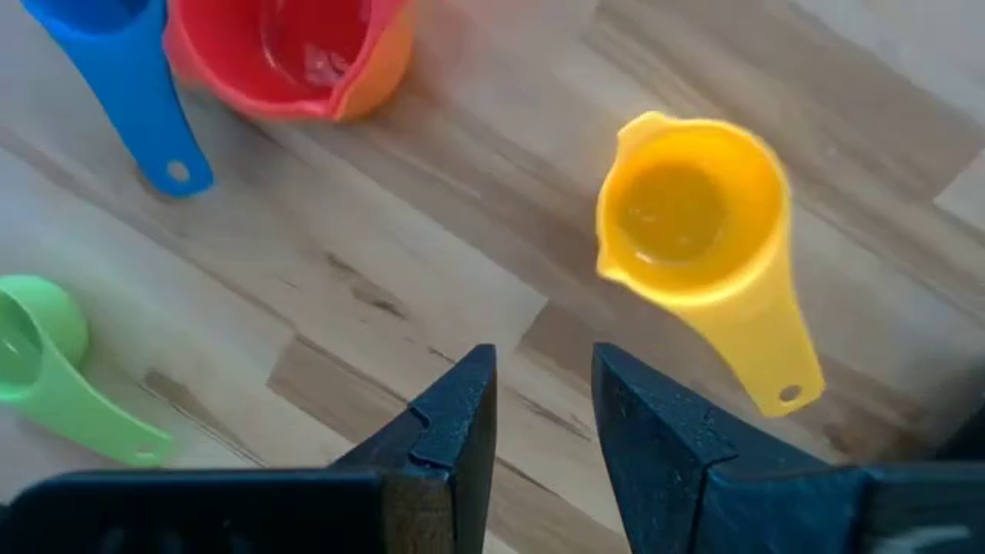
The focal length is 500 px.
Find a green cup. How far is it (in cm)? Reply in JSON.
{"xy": [46, 391], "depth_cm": 25.8}
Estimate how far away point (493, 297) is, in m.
0.251
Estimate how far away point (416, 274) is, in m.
0.254
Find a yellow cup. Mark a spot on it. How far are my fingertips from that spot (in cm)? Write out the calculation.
Where the fingertips would meet: pixel (549, 363), depth: about 10.9 cm
Yellow cup: pixel (693, 216), depth: about 22.6 cm
Ahead = object depth - fingertip depth = 22.6 - 10.9 = 11.7 cm
Right of the fingertips: about 7.7 cm
Down from the fingertips: about -4.7 cm
Distance = sqrt(ahead^2 + right^2 + down^2) = sqrt(11.7^2 + 7.7^2 + (-4.7)^2) = 14.8 cm
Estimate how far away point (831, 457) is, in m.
0.246
